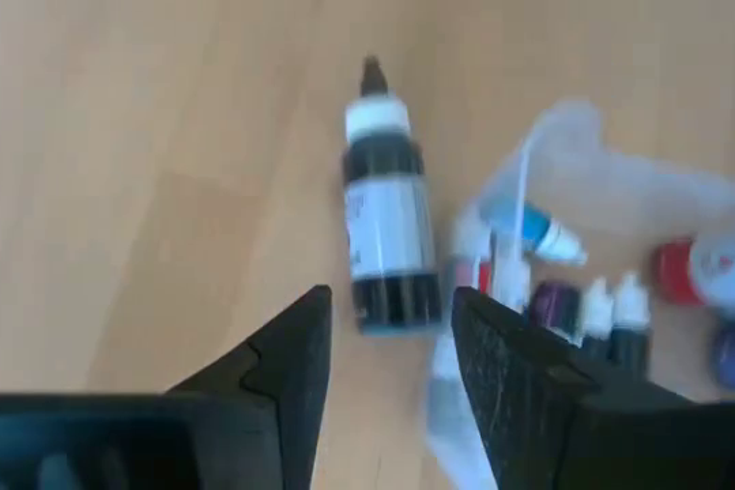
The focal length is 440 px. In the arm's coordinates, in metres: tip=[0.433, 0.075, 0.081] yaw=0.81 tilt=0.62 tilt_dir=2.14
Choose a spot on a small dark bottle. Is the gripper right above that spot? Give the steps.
Small dark bottle: at (394, 267)
Where the gripper would land: (341, 335)
Offset right in the image ~ 0.014 m
Offset up in the image ~ 0.023 m
Image right, in the arm's axes = (cos(yaw), sin(yaw)) = (cos(0.81), sin(0.81)) = (0.689, 0.724)
Image up, in the arm's axes = (-sin(yaw), cos(yaw)) = (-0.724, 0.689)
Move = offset right * image right + offset up * image up = 0.014 * (0.689, 0.724) + 0.023 * (-0.724, 0.689) = (-0.007, 0.026) m
Target = tip + move = (0.433, 0.075) + (-0.007, 0.026) = (0.426, 0.101) m
Length of the move = sqrt((-0.007)**2 + 0.026**2) = 0.027 m
Lined up (within 0.02 m)? 0.027 >= 0.02, so no
